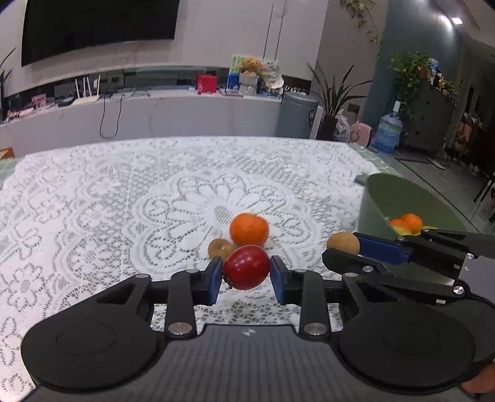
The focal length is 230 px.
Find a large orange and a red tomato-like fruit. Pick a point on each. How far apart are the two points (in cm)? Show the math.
Large orange: pixel (248, 228), depth ≈ 24.5 cm
Red tomato-like fruit: pixel (246, 267), depth ≈ 14.1 cm
Offset across the image ≈ 1.5 cm
Depth offset = 24.5 - 14.1 = 10.4 cm
Total distance = sqrt(offset across the image^2 + depth offset^2) = sqrt(1.5^2 + 10.4^2) = 10.5 cm
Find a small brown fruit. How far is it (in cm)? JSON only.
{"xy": [346, 242], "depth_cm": 17.2}
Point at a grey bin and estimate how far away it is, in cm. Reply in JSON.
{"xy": [298, 109], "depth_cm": 142.2}
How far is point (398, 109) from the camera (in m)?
1.936
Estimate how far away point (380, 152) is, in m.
2.083
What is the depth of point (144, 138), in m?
1.409
